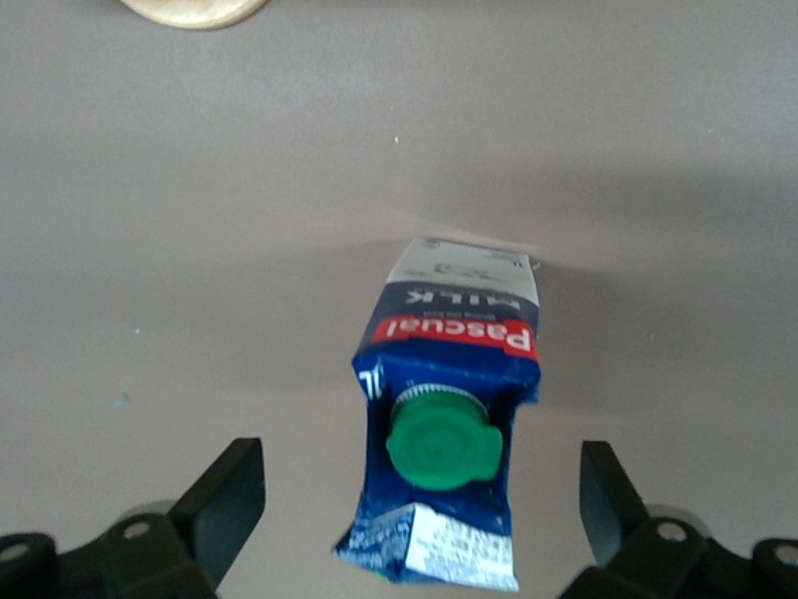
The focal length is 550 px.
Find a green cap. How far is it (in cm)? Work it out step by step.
Pixel: (442, 440)
Endpoints: (387, 441), (502, 441)
Size in pixels = 502 − 387 = 115 px
Actual size ≈ 3.6 cm
Depth = focal length × actual size ÷ size in pixels = 550 × 3.6 ÷ 115 = 17.2 cm
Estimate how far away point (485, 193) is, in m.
0.345
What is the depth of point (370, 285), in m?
0.364
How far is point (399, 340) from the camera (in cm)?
18.1
